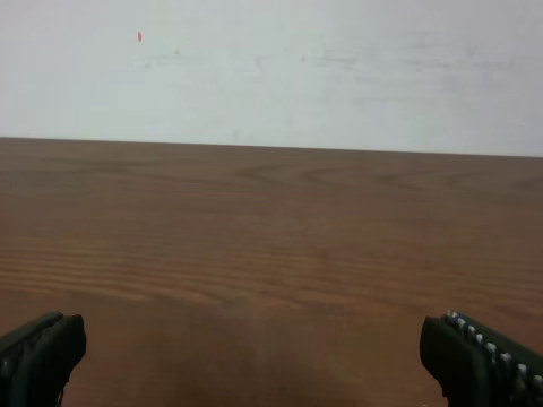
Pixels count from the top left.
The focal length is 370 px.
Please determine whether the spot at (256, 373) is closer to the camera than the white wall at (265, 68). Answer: Yes.
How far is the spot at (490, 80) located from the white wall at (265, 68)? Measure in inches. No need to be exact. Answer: 13 inches.
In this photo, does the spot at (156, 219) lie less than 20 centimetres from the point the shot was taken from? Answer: No.
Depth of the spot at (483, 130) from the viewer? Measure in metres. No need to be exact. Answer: 0.60 metres.
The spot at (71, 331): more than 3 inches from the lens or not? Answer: Yes.
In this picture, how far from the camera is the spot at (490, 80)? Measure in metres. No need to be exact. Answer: 0.56 metres.
